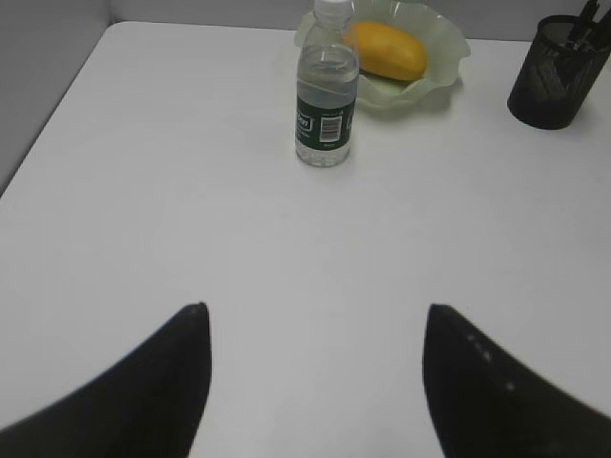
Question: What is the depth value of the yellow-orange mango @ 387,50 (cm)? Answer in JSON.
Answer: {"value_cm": 58.0}

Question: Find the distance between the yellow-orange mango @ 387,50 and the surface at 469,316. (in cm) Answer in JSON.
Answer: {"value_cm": 34.3}

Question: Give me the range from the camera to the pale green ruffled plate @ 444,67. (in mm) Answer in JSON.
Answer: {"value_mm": 593}

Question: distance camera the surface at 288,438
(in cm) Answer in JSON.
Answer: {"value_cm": 32.5}

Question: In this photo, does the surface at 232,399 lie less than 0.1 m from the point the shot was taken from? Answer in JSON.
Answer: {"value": false}

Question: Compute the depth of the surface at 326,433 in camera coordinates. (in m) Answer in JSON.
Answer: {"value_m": 0.328}

